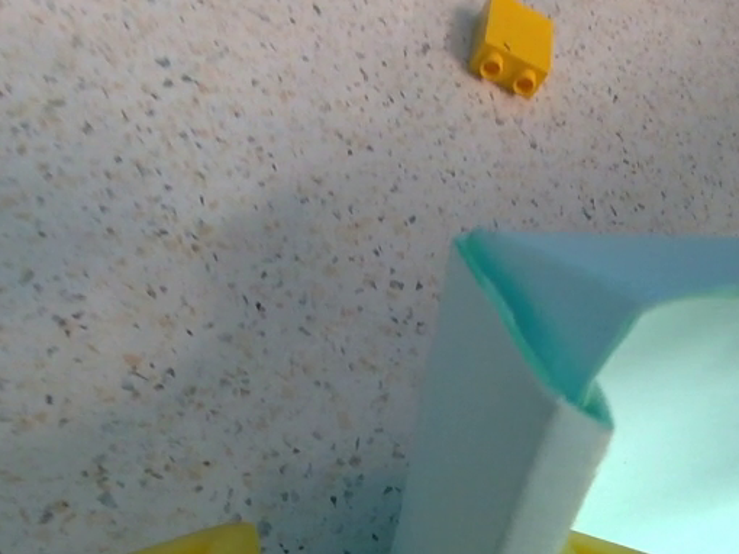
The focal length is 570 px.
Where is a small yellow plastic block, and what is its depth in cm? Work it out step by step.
Location: (513, 42)
Edges: (477, 28), (550, 63)
Apparent span = √((550 − 477)² + (63 − 28)²) = 81 px
Actual span ≈ 3.4 cm
Depth = focal length × actual span / apparent span = 570 × 3.4 / 81 = 23.9 cm
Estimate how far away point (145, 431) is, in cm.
13.5
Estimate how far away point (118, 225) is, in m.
0.15
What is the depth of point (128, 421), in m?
0.13
